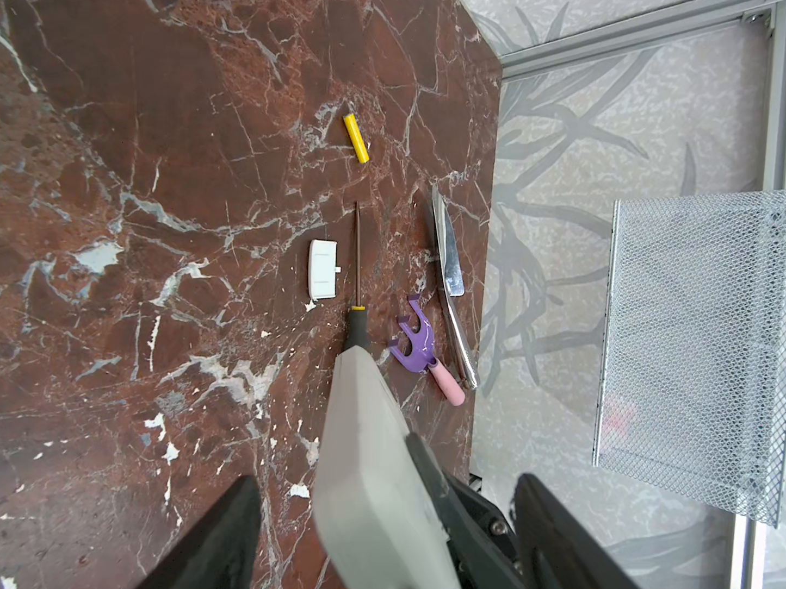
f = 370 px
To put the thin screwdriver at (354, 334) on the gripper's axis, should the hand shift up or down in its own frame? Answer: Down.
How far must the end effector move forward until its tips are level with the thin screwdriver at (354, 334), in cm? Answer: 24.0 centimetres.
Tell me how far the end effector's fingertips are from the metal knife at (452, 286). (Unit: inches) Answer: 16.9 inches.
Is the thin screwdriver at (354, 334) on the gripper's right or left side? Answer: Left.
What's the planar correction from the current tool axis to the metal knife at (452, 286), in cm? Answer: Right 9.7 centimetres, down 14.0 centimetres.
